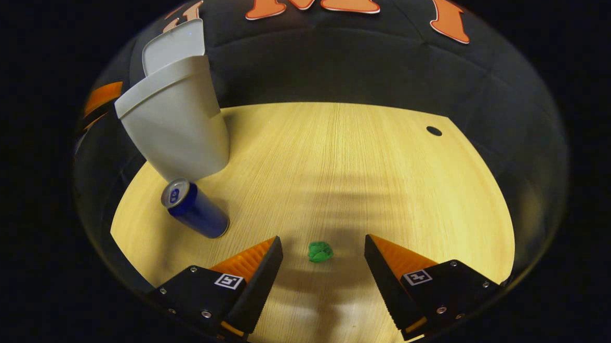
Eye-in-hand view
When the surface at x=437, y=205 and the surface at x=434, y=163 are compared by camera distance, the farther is the surface at x=434, y=163.
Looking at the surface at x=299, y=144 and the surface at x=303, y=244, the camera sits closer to the surface at x=303, y=244.
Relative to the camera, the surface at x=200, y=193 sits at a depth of 182 mm.
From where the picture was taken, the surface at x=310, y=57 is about 405 mm away.
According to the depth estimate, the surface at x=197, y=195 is 173 mm from the camera.
